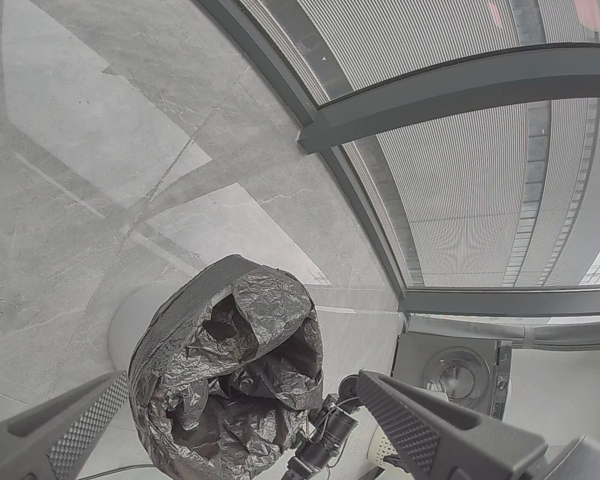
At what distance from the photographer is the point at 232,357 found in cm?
17.1

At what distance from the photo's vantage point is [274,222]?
0.632 meters

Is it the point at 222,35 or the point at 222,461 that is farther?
the point at 222,35

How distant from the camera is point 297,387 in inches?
10.56

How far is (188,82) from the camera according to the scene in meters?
0.435

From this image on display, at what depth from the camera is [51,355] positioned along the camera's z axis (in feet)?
0.656

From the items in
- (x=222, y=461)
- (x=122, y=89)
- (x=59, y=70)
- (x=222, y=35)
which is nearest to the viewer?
(x=222, y=461)

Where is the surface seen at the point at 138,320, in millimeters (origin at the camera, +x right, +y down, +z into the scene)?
(-252, 128, 319)

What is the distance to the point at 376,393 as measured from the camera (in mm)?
85

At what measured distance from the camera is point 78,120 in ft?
0.833

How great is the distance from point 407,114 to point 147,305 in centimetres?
74.4

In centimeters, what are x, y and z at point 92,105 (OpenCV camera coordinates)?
(-31.4, -22.7, 27.2)

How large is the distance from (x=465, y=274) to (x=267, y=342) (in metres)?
1.620

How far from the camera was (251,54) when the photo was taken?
0.602 metres

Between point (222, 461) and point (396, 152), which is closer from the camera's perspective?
point (222, 461)

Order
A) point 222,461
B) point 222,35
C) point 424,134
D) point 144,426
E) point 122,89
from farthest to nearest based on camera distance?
point 424,134 → point 222,35 → point 122,89 → point 222,461 → point 144,426

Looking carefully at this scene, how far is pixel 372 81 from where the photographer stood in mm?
690

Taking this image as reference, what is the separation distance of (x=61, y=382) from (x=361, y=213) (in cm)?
113.8

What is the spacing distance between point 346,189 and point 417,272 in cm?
88.8

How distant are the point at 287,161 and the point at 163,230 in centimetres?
43.9

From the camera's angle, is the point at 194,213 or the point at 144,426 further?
the point at 194,213

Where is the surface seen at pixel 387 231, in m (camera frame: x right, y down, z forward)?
(0.459, -0.049, 1.294)

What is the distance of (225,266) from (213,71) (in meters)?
0.535
